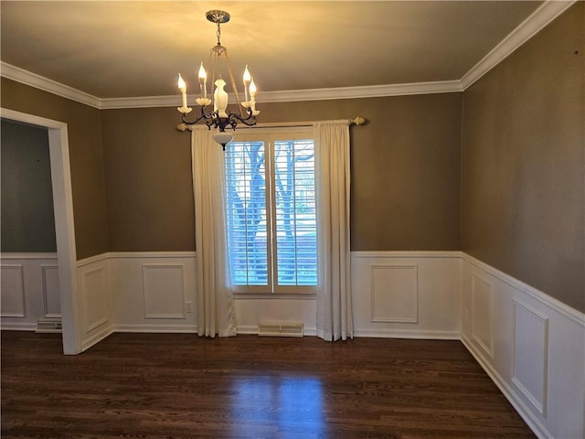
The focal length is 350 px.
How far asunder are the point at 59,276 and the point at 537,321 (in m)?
3.99

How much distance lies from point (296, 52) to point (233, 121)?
3.07 feet

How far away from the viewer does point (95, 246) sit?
12.3 ft

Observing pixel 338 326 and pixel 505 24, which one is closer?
pixel 505 24

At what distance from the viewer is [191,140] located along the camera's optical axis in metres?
3.70

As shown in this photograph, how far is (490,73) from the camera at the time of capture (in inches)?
109

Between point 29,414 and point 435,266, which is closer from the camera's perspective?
point 29,414

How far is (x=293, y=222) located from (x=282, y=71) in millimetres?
1476

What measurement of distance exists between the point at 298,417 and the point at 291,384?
41cm

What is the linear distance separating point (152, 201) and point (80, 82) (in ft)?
4.31

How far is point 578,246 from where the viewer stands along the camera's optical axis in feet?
5.80

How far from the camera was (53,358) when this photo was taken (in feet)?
11.1

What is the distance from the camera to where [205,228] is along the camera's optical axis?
12.1 ft

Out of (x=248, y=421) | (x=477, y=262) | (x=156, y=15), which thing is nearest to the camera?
(x=156, y=15)

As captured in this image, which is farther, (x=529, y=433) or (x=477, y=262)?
(x=477, y=262)

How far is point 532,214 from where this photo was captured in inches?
86.0

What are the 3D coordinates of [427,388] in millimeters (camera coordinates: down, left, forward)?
(1320, -1056, 2717)

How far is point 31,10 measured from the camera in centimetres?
192

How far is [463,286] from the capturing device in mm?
3465

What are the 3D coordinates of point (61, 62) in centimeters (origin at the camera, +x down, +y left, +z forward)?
(-122, 179, 269)

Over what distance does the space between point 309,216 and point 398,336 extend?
158 cm

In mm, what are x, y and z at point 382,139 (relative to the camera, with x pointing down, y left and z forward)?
(-818, -921, 3551)

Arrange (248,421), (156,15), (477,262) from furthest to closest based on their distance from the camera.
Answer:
(477,262), (248,421), (156,15)
